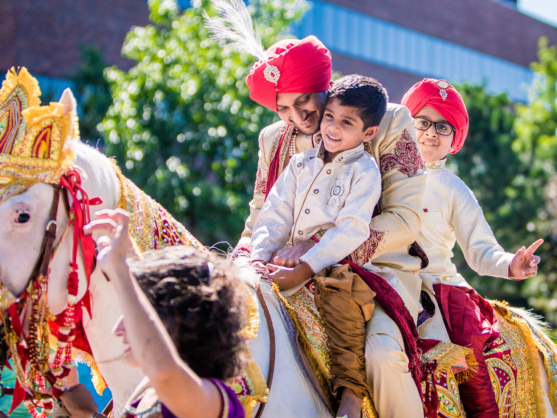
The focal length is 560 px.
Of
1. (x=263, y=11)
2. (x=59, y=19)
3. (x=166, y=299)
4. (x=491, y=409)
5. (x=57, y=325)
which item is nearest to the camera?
(x=166, y=299)

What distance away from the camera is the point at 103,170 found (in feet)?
7.11

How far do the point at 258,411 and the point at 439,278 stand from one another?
1.71 meters

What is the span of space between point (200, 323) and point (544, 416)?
2.61 meters

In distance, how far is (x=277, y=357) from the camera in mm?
2053

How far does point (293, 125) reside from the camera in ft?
9.55

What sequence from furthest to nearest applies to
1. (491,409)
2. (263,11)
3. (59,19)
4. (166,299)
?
1. (59,19)
2. (263,11)
3. (491,409)
4. (166,299)

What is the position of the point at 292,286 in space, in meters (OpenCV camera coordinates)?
(0.06, 0.32, 2.33)

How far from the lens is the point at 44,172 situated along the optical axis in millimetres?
1966

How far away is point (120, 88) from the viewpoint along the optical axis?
10511 mm

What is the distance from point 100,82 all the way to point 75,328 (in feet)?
45.3

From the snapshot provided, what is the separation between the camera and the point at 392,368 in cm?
221

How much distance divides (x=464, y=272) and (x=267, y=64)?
15.9 meters

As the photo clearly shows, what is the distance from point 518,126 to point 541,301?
264 inches

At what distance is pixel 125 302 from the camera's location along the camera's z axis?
52.0 inches

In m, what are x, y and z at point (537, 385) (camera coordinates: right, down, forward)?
(1.51, 1.03, 3.28)

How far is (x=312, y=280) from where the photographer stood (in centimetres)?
239

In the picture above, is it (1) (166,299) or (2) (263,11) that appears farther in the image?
(2) (263,11)

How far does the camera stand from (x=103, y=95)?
46.4ft

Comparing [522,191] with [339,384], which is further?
[522,191]

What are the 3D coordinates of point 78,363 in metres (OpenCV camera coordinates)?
(-1.50, 1.15, 4.17)

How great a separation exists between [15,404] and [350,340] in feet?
4.17
